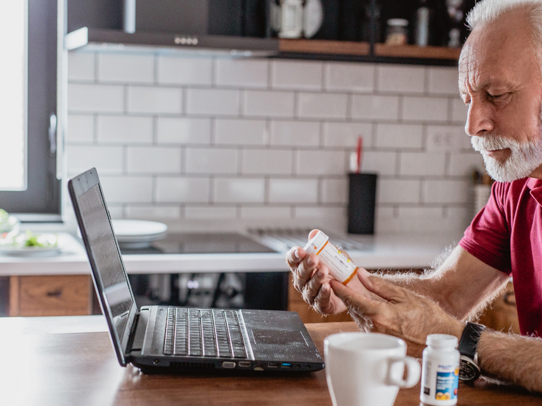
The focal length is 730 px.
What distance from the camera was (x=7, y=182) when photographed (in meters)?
2.81

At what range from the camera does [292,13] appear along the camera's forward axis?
2659 millimetres

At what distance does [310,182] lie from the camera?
9.70 ft

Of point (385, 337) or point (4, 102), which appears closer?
point (385, 337)

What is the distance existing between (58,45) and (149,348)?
198cm

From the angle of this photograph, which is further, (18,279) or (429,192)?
(429,192)

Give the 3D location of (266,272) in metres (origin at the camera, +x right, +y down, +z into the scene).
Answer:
(-0.01, 0.22, 2.30)

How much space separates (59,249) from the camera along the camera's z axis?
2.24 metres

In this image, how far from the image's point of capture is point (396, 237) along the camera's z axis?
9.26 feet

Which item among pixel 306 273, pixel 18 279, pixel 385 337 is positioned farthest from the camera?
pixel 18 279

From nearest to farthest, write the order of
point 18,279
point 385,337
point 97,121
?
1. point 385,337
2. point 18,279
3. point 97,121

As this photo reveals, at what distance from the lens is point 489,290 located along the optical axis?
169 cm

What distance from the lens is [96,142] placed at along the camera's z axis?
8.97 feet

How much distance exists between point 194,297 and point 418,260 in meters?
0.74

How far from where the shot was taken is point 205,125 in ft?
9.26

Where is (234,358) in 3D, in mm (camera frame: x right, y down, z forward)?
(-52, 226, 1058)

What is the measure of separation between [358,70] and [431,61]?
326 mm

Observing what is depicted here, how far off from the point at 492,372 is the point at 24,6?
91.3 inches

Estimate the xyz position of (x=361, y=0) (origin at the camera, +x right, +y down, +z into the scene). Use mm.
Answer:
(365, -823, 2941)

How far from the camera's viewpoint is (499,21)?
1.34 m

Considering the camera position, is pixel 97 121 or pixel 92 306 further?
pixel 97 121

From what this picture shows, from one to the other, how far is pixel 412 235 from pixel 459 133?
0.50 metres

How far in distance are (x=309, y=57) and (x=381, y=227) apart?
0.82 m
